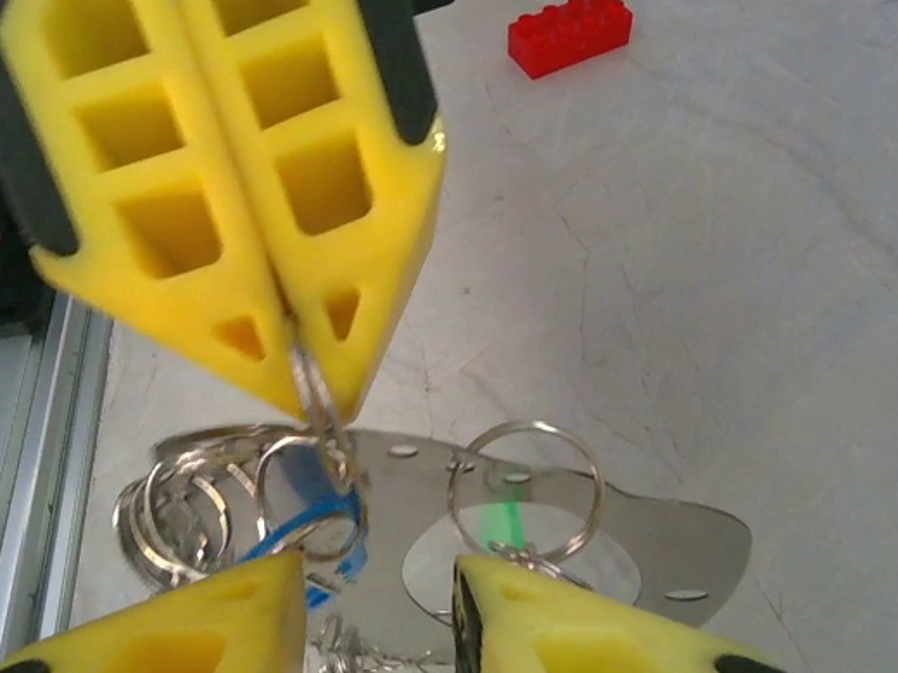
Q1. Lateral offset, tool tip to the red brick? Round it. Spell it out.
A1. right eleven centimetres

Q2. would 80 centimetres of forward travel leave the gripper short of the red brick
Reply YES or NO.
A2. NO

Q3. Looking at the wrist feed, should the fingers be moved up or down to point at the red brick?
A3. up

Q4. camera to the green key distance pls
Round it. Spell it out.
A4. twenty-five centimetres

